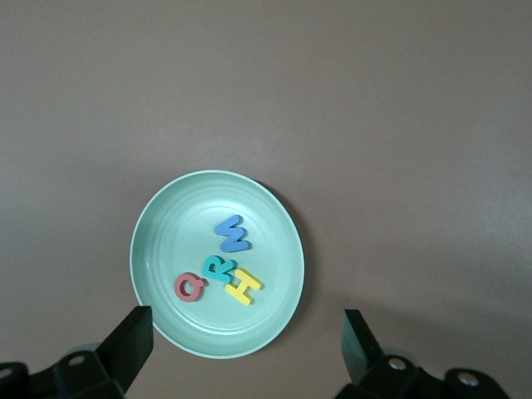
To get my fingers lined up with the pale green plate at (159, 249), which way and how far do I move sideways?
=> left by 11.8 centimetres
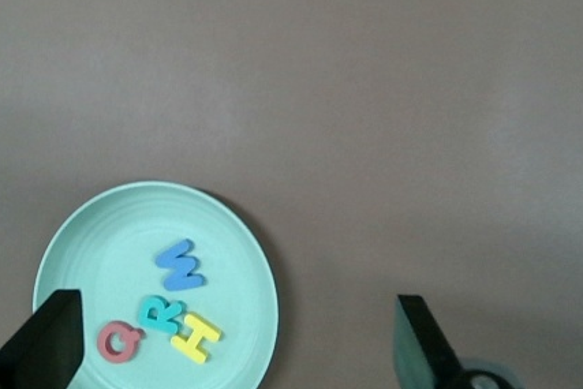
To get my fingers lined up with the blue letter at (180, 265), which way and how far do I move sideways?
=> left by 6.4 centimetres
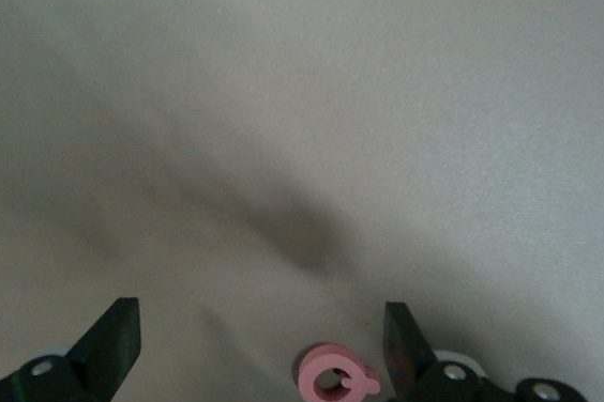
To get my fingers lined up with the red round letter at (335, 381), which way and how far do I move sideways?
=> right by 3.3 centimetres
